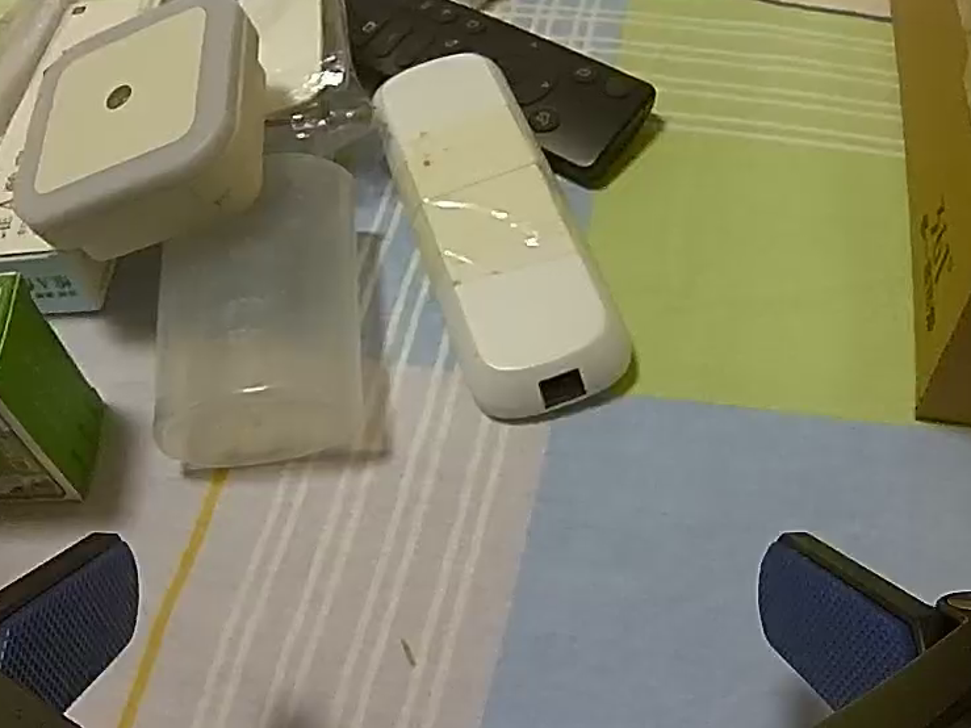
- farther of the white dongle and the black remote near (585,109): black remote
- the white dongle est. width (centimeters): 3.8
